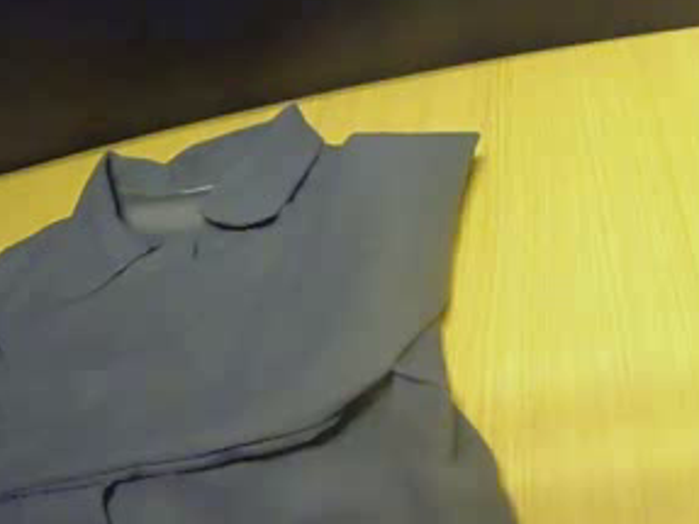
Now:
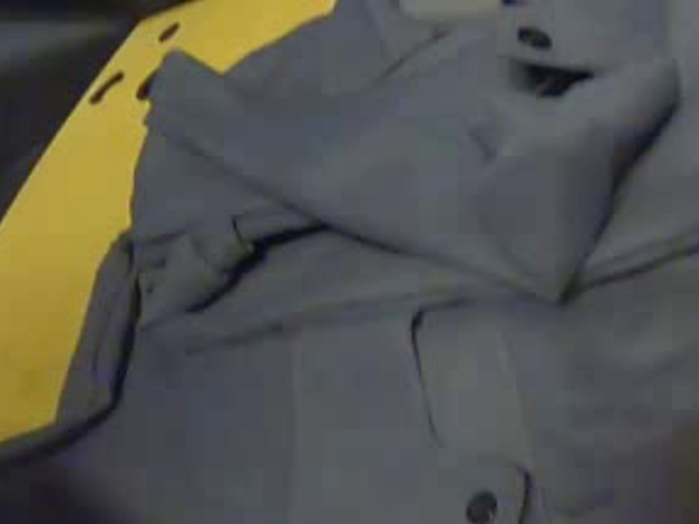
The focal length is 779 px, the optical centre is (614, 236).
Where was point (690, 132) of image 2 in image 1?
[320, 343]
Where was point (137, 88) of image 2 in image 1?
out of view
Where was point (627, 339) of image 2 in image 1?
[260, 516]
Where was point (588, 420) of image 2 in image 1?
out of view
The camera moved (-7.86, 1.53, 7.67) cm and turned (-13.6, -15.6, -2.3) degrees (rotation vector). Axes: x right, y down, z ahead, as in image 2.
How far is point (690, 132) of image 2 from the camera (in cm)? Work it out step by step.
Match in image 1: (320, 343)
Lens distortion: too large to triangulate
Estimated depth ≈ 33.1 cm
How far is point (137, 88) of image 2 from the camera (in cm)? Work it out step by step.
Match in image 1: out of view, so can't triangulate
Estimated depth ≈ 60.1 cm
